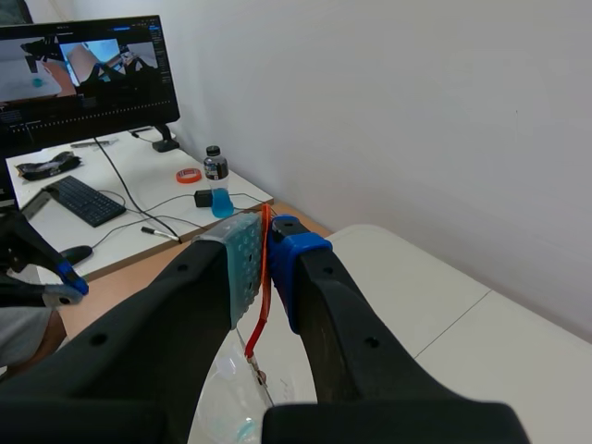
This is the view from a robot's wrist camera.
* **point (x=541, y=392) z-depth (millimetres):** 428
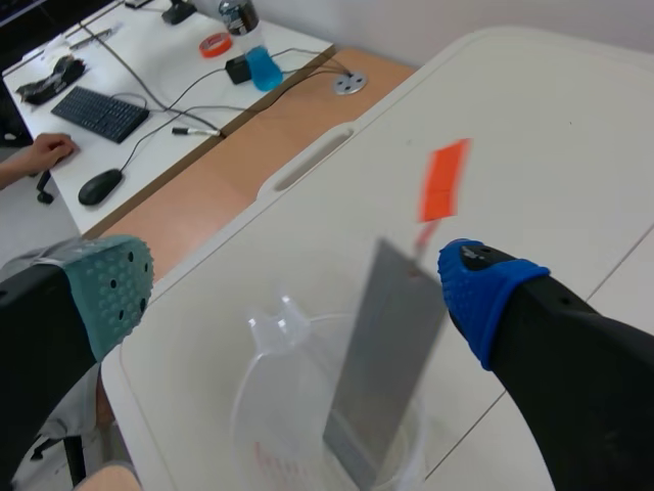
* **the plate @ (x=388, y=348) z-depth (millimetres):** 182
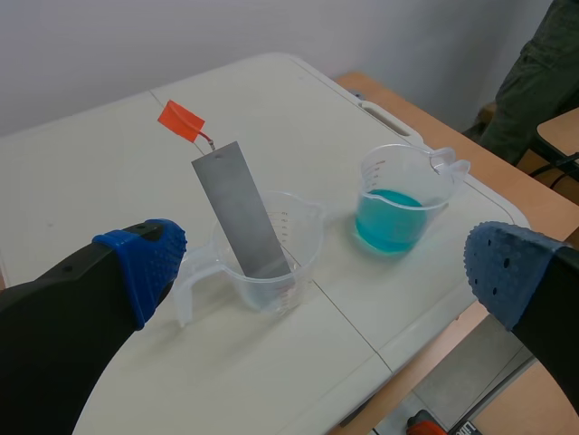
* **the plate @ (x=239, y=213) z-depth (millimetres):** 320
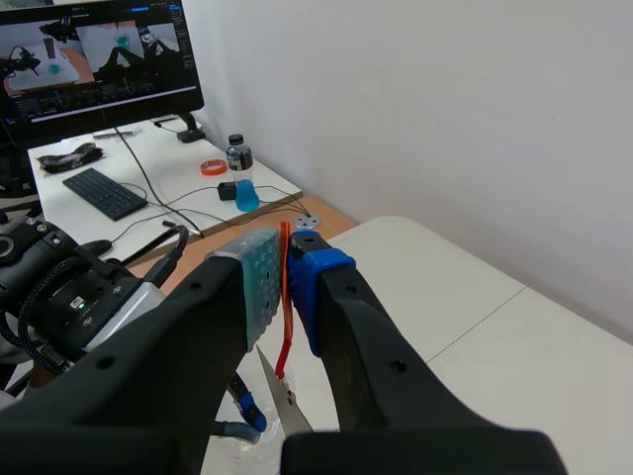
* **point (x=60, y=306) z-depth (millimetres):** 246
